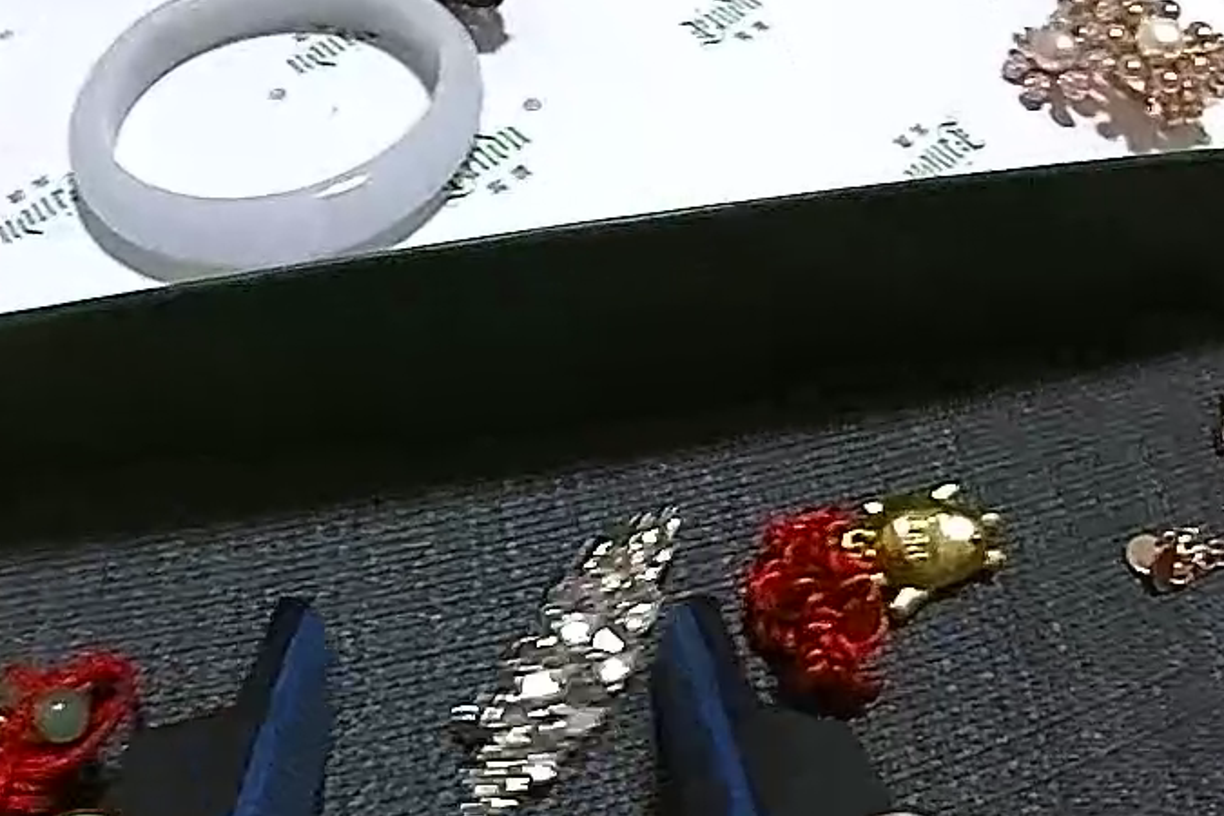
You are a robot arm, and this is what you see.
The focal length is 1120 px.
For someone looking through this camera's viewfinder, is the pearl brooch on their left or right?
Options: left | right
right
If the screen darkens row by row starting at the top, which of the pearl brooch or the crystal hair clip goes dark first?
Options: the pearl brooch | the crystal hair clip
the pearl brooch
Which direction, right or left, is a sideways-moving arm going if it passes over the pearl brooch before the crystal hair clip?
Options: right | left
left
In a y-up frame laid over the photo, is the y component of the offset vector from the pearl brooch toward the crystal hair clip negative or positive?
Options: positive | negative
negative
